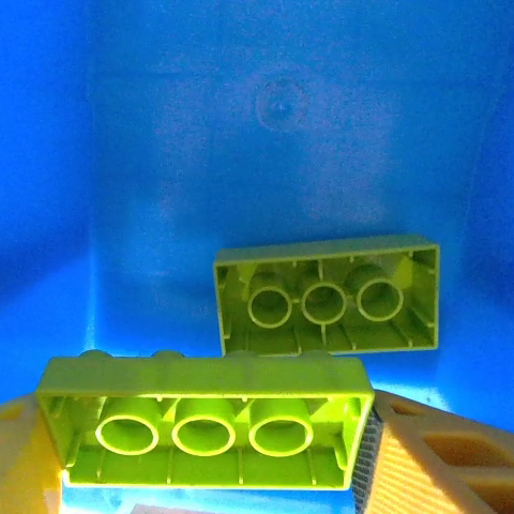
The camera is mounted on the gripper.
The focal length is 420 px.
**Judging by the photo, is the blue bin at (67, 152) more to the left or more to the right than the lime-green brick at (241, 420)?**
left

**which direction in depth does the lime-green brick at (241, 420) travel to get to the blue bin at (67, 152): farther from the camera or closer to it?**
farther

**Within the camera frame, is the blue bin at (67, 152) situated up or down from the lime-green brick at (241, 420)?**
up

